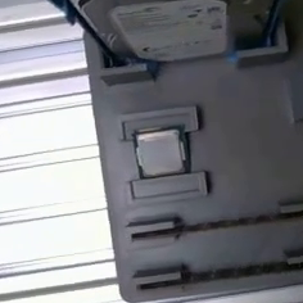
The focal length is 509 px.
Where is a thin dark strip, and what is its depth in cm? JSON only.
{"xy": [233, 222], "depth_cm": 37.2}
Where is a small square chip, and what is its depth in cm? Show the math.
Location: (157, 149)
Edge pixels: (137, 155), (185, 150)
Apparent size = √((185 − 137)² + (155 − 150)²) = 48 px
Actual size ≈ 3.5 cm
Depth = focal length × actual size ÷ apparent size = 509 × 3.5 ÷ 48 = 37.1 cm
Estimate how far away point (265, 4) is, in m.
0.268
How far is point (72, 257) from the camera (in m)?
0.381
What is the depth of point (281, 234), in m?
0.373
